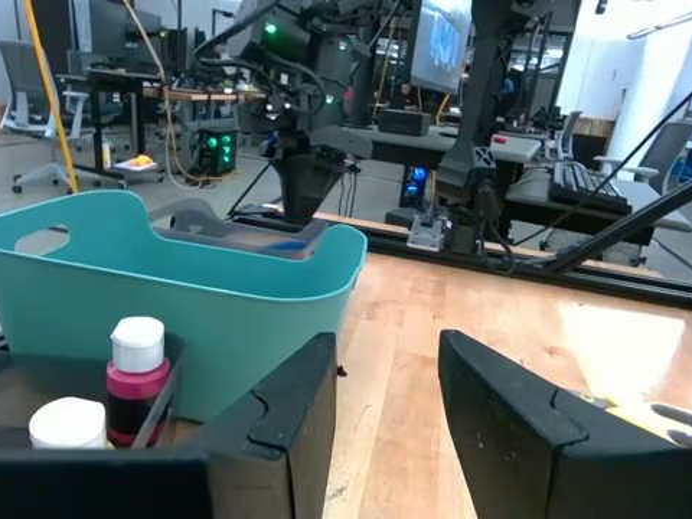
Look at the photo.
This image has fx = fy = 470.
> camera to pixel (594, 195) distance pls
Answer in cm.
93.3 cm.
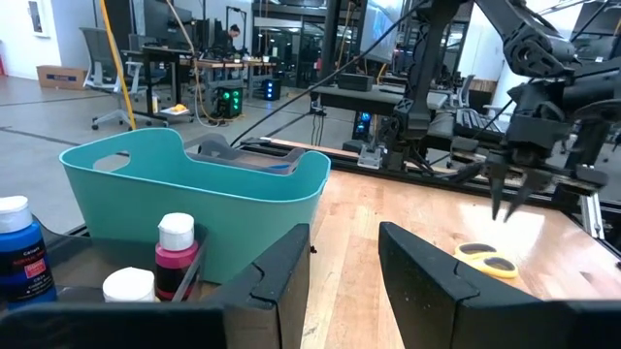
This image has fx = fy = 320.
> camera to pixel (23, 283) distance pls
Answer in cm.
25.9 cm.
